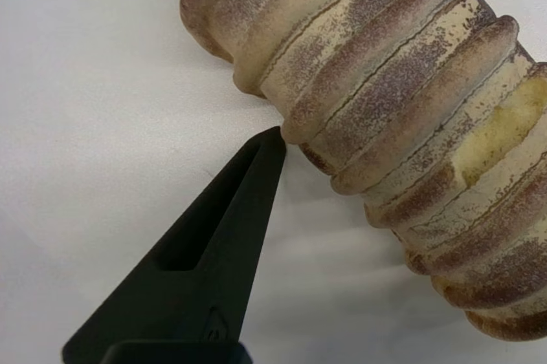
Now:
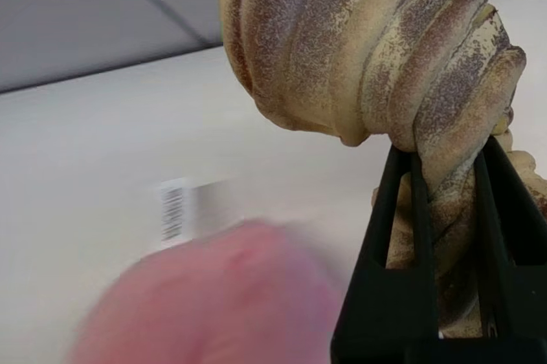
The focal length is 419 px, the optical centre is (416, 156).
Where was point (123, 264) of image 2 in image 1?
out of view
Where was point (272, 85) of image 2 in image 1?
on the gripper
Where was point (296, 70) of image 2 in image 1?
moved
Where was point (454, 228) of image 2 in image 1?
moved
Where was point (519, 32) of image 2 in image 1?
out of view
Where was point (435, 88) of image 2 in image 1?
moved
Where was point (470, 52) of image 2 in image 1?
moved
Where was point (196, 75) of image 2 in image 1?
out of view
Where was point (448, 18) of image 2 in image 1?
moved
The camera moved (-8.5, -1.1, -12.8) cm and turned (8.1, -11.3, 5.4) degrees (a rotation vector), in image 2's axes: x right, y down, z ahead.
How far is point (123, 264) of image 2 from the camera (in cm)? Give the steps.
Match in image 1: out of view, so can't triangulate
Depth ≈ 25.6 cm
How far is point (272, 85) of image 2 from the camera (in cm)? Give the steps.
Match in image 1: it moves with the camera, so can't triangulate
Depth ≈ 9.7 cm
